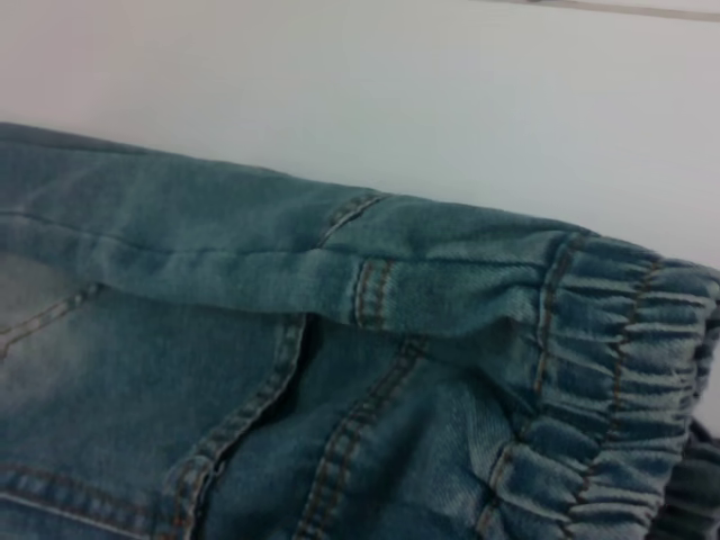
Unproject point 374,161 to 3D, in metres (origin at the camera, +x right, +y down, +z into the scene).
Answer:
(0.003, -0.049, 0.306)

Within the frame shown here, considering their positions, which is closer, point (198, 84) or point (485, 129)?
point (485, 129)

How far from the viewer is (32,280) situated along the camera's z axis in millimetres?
328

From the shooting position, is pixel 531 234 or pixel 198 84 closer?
pixel 531 234

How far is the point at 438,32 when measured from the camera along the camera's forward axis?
331mm

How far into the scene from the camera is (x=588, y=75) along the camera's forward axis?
0.292 meters

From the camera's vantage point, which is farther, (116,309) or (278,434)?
(116,309)

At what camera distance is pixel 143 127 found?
36.5cm

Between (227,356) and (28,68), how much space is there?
0.873 ft

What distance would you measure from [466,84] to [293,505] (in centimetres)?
19.5

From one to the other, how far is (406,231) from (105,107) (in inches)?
9.00

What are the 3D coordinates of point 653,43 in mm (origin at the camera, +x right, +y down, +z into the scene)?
(120, -96, 290)

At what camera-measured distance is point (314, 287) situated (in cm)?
24.8

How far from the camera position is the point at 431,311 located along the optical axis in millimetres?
227

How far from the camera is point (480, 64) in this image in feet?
1.028

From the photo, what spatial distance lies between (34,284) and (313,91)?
163 mm

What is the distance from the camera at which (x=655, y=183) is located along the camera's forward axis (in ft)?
0.852
